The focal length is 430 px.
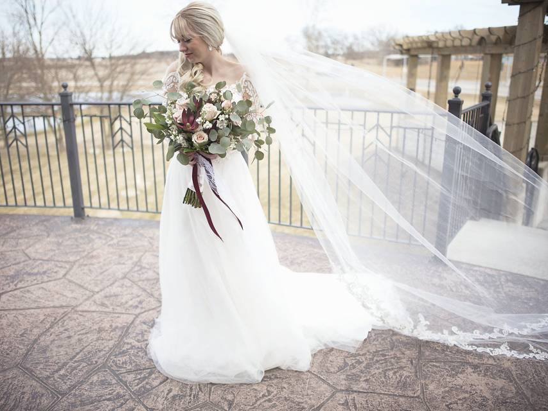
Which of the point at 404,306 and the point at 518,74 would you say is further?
the point at 518,74

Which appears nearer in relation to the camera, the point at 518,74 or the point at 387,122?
the point at 387,122

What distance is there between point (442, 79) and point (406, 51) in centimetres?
114

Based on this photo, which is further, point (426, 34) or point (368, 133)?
point (426, 34)

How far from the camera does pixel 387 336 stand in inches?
111

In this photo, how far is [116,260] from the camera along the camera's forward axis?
3984 millimetres

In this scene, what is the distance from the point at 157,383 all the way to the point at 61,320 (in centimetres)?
109

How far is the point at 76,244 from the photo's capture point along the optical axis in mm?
4325

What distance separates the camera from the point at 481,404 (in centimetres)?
221

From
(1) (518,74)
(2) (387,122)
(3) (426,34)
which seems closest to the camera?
(2) (387,122)

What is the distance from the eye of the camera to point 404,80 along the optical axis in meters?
15.1

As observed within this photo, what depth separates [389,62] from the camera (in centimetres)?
1381

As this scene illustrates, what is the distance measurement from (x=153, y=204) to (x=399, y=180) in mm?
9979

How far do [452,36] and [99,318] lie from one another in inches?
280

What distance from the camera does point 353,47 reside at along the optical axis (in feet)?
39.4

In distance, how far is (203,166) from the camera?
230 cm

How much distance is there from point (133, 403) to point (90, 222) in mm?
3172

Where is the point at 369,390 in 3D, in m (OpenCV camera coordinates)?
(0.52, 1.01, 2.32)

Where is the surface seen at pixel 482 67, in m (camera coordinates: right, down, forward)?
(4.47, -2.95, 9.20)

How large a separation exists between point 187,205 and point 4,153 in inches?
418

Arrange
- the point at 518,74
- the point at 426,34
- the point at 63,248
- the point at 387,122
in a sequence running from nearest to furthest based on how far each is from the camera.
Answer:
the point at 387,122 → the point at 63,248 → the point at 518,74 → the point at 426,34

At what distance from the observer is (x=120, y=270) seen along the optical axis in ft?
12.4

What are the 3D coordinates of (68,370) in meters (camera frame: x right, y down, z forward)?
(-1.22, 0.97, 2.49)
